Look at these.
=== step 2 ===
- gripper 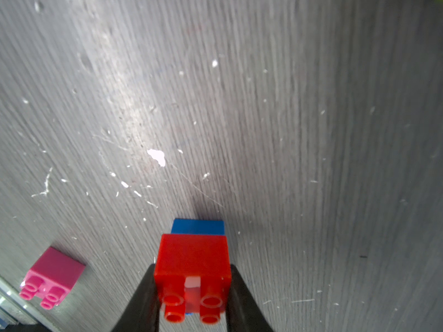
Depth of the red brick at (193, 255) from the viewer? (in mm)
It's 85 mm away.

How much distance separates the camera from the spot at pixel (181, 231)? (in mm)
The spot at pixel (181, 231) sits about 106 mm away.

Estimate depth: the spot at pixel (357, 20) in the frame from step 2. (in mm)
That's 71 mm.

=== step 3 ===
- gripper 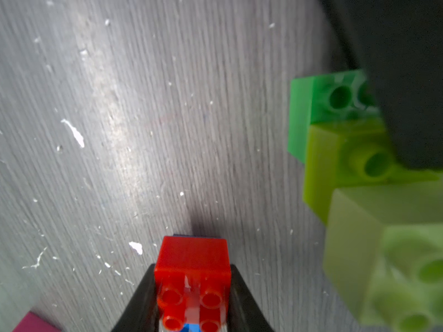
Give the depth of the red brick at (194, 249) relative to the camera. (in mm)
87 mm.

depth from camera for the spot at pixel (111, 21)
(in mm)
I'd say 77 mm.

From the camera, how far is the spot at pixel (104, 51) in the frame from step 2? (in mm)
That's 72 mm.

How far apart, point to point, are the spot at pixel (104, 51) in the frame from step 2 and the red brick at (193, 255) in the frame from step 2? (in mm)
Looks like 92 mm.

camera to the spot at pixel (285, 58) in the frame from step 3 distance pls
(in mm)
Estimated at 86 mm.

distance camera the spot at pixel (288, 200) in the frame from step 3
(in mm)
The depth is 108 mm.

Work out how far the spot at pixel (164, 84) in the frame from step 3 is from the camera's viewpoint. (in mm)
86 mm, roughly.

